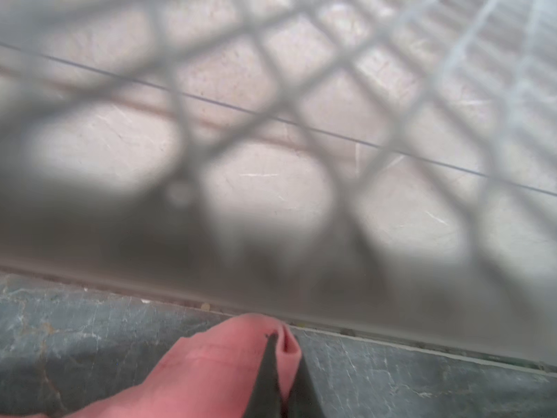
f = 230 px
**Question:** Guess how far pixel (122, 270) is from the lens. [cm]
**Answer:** 28.4 cm

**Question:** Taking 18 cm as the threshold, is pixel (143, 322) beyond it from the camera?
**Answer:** yes

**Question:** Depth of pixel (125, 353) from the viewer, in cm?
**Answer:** 23.9 cm

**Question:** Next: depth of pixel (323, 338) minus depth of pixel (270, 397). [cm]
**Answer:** 22.0 cm

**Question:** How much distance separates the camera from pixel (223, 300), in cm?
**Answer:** 28.6 cm

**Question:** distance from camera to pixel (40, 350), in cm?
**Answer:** 22.8 cm

